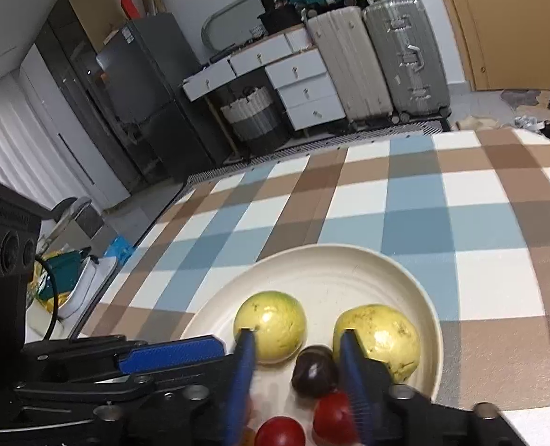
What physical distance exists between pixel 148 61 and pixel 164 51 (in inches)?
7.71

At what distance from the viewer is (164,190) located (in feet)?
9.236

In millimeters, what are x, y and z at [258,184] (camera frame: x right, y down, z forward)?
(-27, -62, 472)

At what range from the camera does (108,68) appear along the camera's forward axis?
1986 mm

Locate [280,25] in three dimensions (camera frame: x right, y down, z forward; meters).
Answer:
(0.009, -1.278, 1.551)

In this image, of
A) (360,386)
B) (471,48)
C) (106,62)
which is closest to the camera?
(360,386)

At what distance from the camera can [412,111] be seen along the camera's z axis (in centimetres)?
154.4

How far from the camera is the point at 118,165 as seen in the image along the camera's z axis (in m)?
3.008

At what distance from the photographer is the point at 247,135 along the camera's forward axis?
6.909ft

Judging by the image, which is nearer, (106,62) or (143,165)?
(106,62)

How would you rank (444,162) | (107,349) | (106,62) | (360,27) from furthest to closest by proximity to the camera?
(106,62), (360,27), (444,162), (107,349)

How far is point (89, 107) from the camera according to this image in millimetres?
2506

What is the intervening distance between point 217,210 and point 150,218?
7.168 feet

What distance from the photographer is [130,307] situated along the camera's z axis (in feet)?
1.175

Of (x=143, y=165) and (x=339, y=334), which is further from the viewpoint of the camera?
(x=143, y=165)

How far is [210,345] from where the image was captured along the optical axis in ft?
0.483

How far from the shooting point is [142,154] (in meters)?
2.814

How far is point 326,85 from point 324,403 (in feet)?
6.075

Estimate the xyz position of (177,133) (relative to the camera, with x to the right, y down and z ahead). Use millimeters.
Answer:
(-819, -770, 2287)

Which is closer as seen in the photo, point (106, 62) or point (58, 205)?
point (58, 205)

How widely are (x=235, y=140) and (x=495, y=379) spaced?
2.427 meters

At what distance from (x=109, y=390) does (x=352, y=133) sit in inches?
74.73

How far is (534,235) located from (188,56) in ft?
8.865
